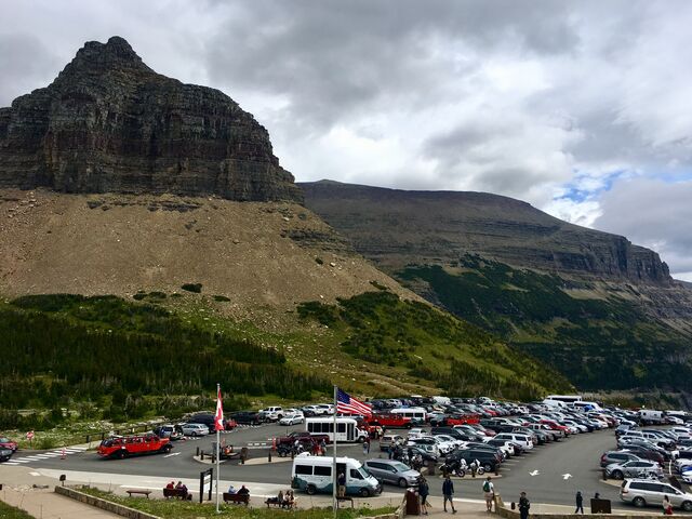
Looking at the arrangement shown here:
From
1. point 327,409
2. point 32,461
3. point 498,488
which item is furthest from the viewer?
point 327,409

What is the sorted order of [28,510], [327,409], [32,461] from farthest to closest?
[327,409] > [32,461] > [28,510]

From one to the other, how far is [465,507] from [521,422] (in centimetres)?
3701

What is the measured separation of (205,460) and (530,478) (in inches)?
946

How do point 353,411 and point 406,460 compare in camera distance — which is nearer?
point 353,411

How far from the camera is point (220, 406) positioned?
32.3m

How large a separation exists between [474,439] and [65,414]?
154 feet

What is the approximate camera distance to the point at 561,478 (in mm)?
41906

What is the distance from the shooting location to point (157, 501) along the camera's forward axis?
106 ft

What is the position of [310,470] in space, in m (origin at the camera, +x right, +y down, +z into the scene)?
(-2.08, 12.52, 36.59)

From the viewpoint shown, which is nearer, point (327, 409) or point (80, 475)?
point (80, 475)

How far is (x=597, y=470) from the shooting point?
45344 mm

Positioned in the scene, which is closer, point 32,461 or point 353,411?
point 353,411

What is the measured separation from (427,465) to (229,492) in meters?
16.4

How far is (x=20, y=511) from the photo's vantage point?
95.7 ft

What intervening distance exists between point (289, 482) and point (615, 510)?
62.4 feet

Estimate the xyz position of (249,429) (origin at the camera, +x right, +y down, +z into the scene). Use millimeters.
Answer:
(-10504, 18484, 67062)

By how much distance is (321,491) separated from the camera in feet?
119

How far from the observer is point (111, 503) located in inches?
1183

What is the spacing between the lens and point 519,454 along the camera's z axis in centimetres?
5191

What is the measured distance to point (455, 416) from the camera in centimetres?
7012

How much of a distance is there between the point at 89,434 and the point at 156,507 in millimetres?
37089

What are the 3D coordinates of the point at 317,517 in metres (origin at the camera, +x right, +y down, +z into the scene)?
(-1.31, 11.76, 28.17)
